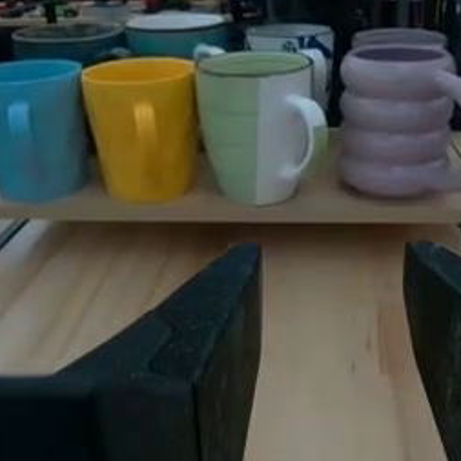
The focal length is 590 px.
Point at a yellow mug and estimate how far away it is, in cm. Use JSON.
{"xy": [137, 90], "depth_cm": 41.6}
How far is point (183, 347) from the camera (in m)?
0.066
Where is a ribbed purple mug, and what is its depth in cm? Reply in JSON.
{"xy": [405, 86], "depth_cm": 41.6}
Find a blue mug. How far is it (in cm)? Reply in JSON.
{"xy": [24, 99], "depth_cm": 42.6}
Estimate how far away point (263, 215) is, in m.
0.453
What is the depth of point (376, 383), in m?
0.336
